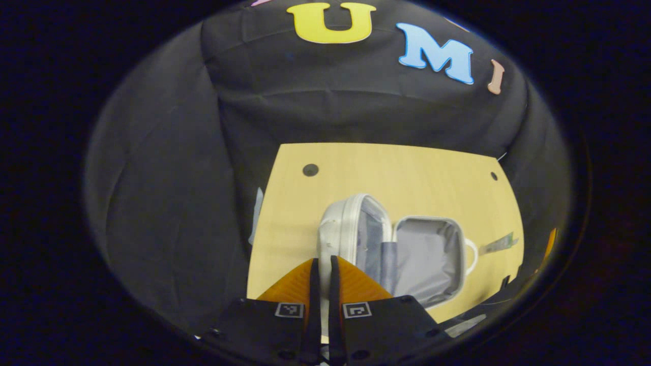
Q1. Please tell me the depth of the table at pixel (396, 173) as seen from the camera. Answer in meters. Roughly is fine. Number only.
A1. 0.56

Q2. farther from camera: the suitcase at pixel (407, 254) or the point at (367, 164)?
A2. point at (367, 164)

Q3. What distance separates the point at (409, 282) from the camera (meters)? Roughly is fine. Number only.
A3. 0.32

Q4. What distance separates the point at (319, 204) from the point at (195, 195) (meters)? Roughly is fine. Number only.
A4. 0.60

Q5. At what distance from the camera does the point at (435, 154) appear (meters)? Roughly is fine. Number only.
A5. 0.61

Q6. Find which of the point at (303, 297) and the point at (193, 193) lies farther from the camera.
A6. point at (193, 193)

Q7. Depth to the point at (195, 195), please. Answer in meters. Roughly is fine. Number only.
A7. 0.58

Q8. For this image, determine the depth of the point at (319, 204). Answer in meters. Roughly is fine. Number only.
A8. 0.51

